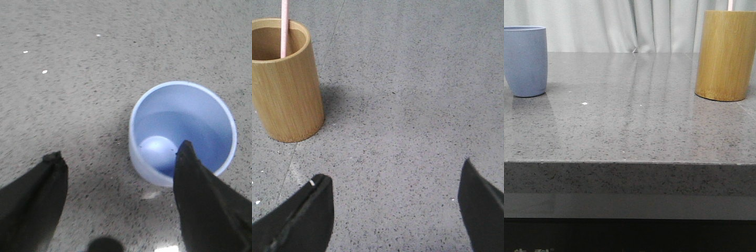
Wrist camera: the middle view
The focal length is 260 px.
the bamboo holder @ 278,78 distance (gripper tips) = 7.7 in
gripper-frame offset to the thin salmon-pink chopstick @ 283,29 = 4.8 in to the left; 2.5 in up; 8.0 in forward
